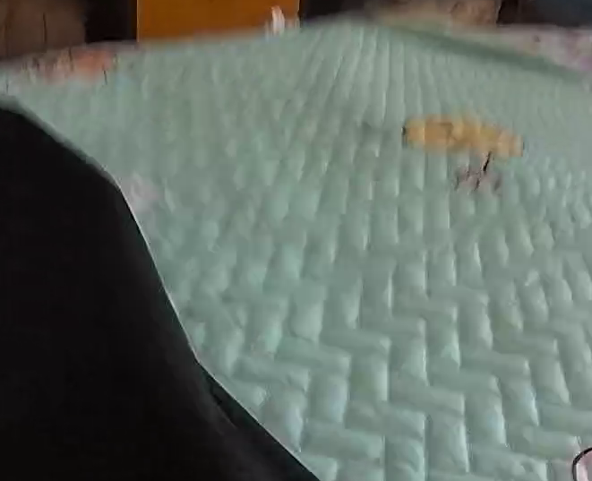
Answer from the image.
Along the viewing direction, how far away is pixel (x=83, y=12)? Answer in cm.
About 104.1 cm from the camera.
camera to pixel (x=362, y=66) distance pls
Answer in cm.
Around 59.3 cm.
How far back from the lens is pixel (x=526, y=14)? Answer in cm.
I'd estimate 198.1 cm.
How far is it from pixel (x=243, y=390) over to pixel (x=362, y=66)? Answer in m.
I'd say 0.433 m.
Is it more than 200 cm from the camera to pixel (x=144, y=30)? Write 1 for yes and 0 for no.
0
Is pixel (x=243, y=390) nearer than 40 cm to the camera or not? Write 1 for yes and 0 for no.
1
